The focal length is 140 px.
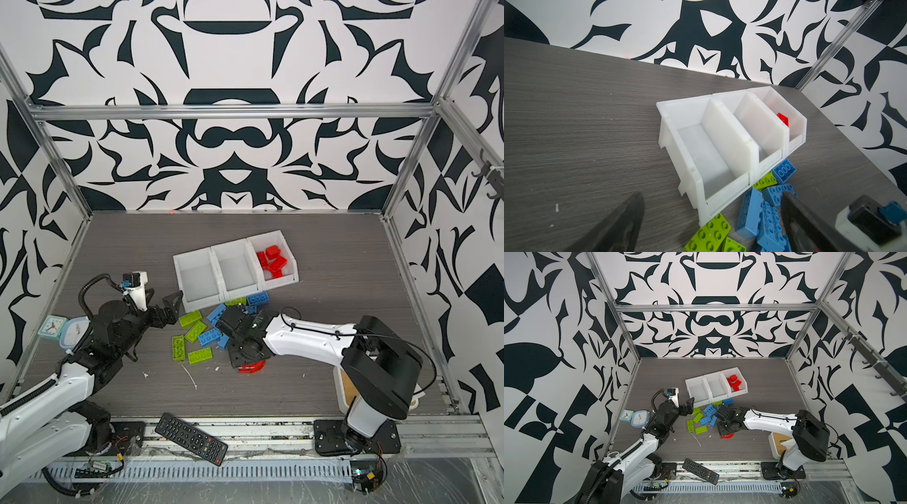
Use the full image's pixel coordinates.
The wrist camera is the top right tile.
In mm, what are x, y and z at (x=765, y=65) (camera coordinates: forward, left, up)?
(654, -256, 234)

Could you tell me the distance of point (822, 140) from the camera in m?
0.50

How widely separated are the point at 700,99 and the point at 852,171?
1.717 feet

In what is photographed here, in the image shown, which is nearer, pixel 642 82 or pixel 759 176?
pixel 759 176

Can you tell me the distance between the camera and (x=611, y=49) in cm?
43.1

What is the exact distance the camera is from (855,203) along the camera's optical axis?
0.544 ft

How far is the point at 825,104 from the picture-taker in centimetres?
70.7

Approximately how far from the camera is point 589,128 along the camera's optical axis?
9.88 inches

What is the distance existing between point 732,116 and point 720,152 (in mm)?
81

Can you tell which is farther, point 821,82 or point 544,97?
point 821,82

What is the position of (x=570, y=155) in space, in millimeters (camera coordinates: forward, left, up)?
(215, 215, -51)

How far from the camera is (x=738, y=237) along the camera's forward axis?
221 millimetres

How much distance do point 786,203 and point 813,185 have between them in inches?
13.43

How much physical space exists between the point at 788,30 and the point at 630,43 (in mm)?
589

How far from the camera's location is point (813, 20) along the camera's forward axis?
0.57 m

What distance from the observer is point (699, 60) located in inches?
21.19
